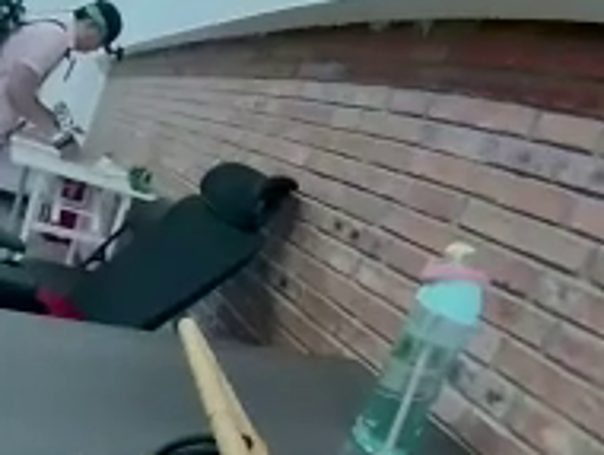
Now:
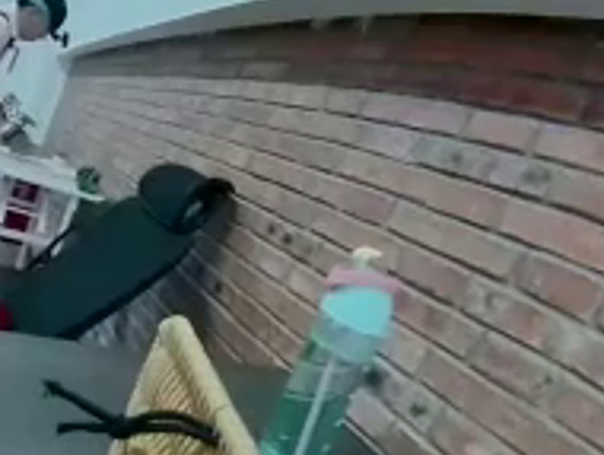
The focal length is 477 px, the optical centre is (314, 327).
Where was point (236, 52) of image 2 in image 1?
[291, 53]
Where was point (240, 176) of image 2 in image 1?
[302, 174]
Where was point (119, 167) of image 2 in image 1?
[169, 166]
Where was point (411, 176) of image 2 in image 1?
[481, 175]
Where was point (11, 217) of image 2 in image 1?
[64, 216]
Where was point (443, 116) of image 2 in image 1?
[511, 117]
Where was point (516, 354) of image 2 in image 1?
[589, 343]
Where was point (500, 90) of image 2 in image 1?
[566, 94]
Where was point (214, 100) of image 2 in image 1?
[270, 100]
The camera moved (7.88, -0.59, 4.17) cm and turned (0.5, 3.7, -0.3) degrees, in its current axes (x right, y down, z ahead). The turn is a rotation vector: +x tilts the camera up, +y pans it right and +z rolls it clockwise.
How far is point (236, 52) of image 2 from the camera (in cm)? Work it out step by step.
In image 1: (291, 53)
Lens distortion: too large to triangulate
Depth by eye ≈ 128.1 cm
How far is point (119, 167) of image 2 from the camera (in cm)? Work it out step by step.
In image 1: (169, 166)
Lens distortion: too large to triangulate
Depth by eye ≈ 187.0 cm
